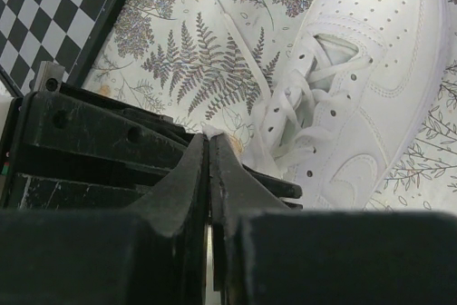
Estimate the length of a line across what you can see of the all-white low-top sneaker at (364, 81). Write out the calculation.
Physical size ≈ 9.6 cm
Edges: (294, 43), (425, 114)
Size in pixels = sqrt((425 - 294)^2 + (114 - 43)^2) = 149 px
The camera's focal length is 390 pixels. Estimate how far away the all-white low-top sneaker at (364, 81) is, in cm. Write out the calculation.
Depth = focal length * physical size / size in pixels = 390 * 9.6 / 149 = 25.1 cm
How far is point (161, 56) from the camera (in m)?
0.410
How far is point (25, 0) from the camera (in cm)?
51.8
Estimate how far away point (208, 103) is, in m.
0.376
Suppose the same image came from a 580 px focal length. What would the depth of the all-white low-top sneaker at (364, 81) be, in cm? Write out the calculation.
Depth = focal length * physical size / size in pixels = 580 * 9.6 / 149 = 37.4 cm
